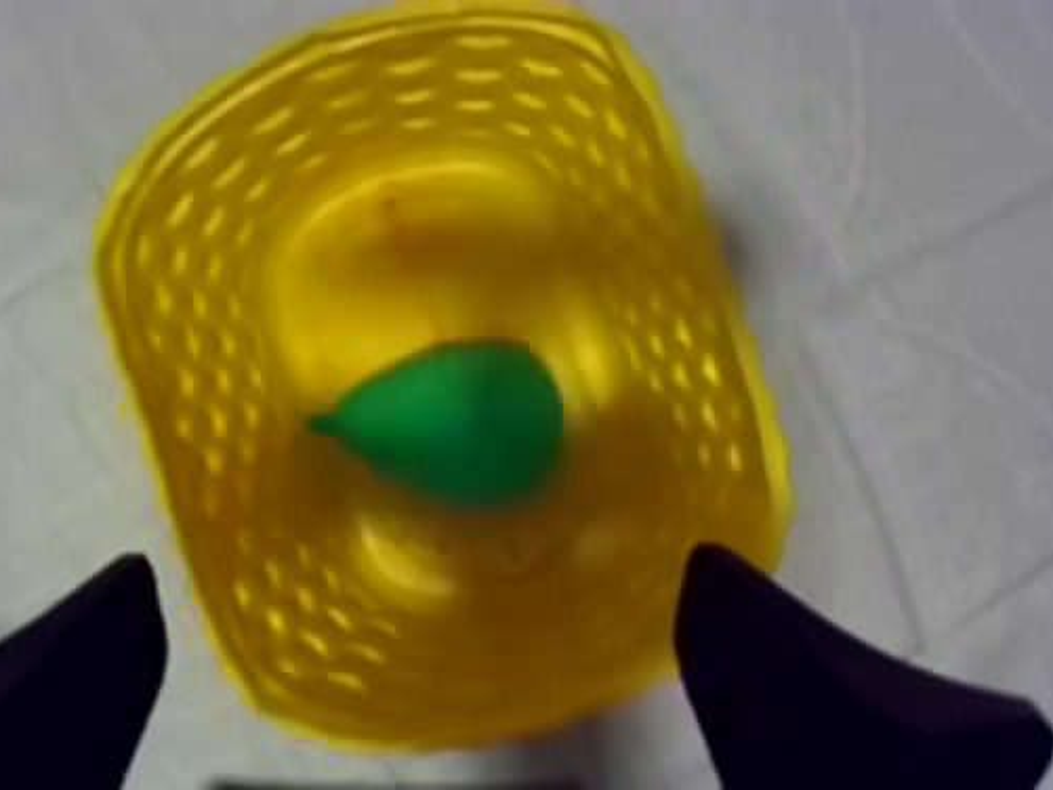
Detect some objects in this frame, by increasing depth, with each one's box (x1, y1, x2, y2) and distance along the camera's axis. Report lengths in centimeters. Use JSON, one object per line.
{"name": "green toy pear", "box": [309, 340, 565, 508], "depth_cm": 27.0}
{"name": "yellow plastic basket", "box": [97, 8, 790, 748], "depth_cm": 32.1}

